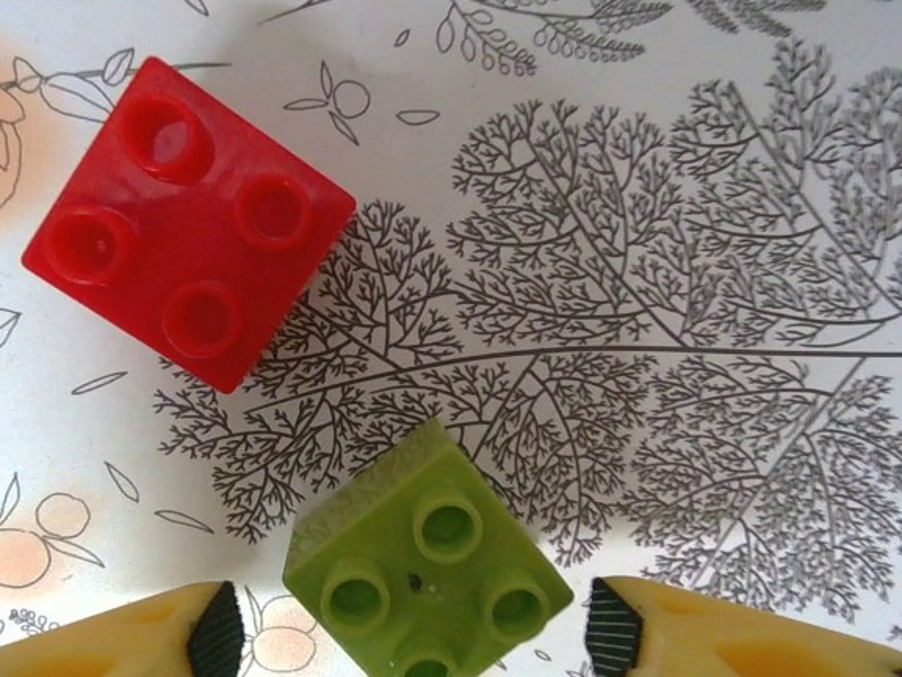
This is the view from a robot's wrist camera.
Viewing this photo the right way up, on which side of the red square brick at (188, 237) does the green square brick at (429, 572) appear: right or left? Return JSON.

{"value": "right"}

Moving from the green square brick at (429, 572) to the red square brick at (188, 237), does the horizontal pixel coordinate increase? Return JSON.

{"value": "no"}

